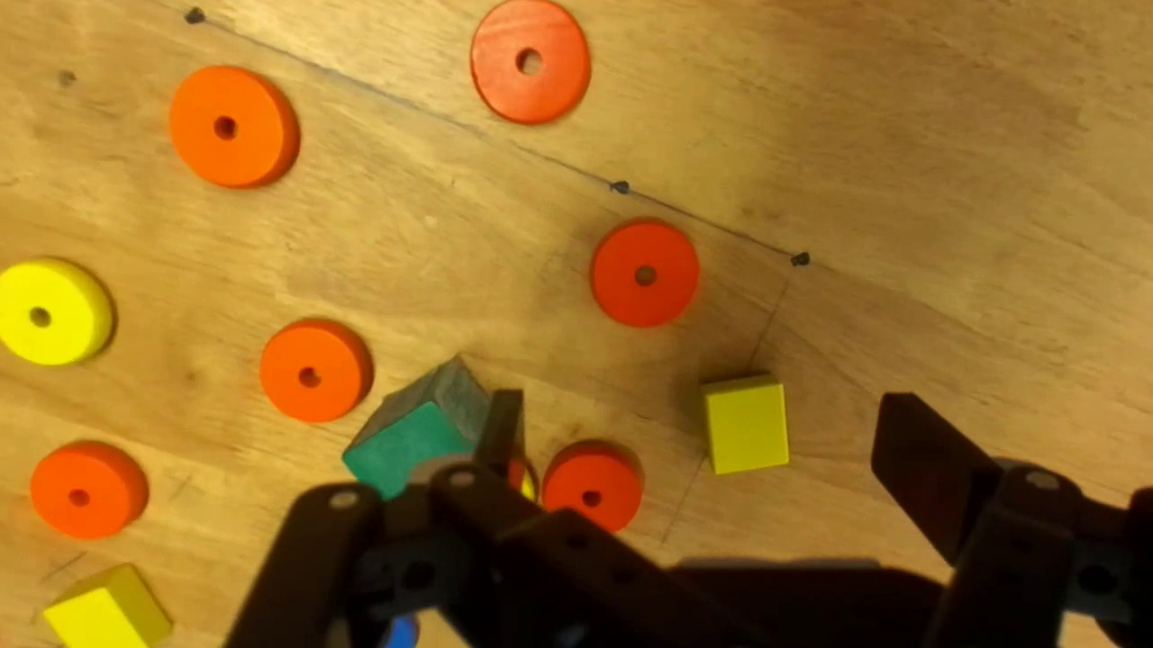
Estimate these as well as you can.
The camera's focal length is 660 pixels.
Q1. Looking at the yellow block seen at (748, 425), how wide is it? Reply in plain English.
A1. I'd estimate 3 cm.

Q2. Estimate how far from the lens the yellow block seen at (748, 425) is. Reply in plain English.
A2. 23 cm from the camera.

